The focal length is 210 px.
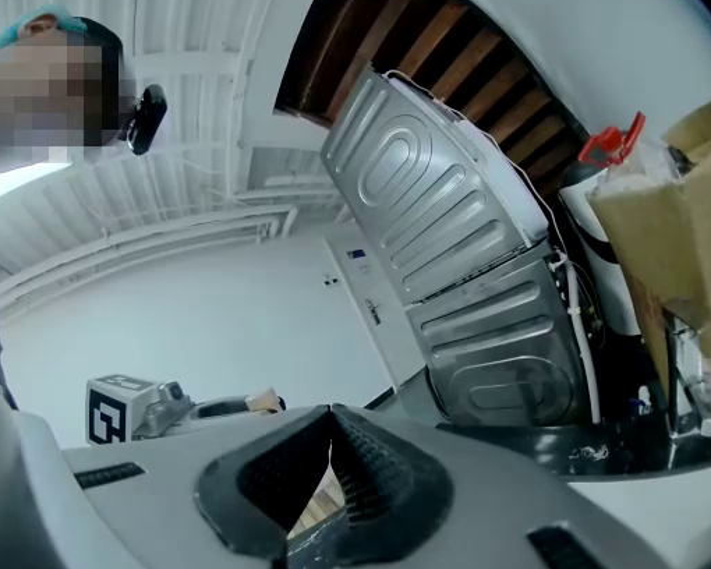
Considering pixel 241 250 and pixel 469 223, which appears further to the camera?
pixel 241 250

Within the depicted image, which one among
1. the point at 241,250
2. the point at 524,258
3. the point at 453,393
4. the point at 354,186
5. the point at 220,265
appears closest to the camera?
the point at 524,258

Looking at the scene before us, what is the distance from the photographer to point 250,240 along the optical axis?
214.7cm

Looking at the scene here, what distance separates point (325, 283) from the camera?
2417mm

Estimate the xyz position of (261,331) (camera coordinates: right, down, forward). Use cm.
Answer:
(-89.5, 44.4, 185.1)

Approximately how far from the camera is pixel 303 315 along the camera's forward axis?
212.6cm

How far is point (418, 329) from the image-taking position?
77.4 centimetres

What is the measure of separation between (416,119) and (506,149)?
1.68m

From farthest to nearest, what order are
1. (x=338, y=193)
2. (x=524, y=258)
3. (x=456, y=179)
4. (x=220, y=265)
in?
1. (x=338, y=193)
2. (x=220, y=265)
3. (x=456, y=179)
4. (x=524, y=258)

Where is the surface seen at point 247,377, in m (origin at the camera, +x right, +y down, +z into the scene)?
(-0.958, 0.830, 1.627)

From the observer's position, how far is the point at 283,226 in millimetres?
2265

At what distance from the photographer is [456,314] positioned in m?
0.64

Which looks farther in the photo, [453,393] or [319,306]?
[319,306]

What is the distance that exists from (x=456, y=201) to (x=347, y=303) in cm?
198.8

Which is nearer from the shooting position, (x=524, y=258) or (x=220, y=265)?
(x=524, y=258)

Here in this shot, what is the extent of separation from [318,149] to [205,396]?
2.36 meters

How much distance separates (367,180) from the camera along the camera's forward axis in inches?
30.77

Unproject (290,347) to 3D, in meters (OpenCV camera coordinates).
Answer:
(-0.628, 0.620, 1.930)

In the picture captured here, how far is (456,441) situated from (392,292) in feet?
9.38

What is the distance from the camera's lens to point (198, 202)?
167.0 centimetres

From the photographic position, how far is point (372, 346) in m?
2.40

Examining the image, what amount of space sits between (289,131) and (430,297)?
156.3 centimetres

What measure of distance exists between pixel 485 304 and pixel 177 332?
7.098ft
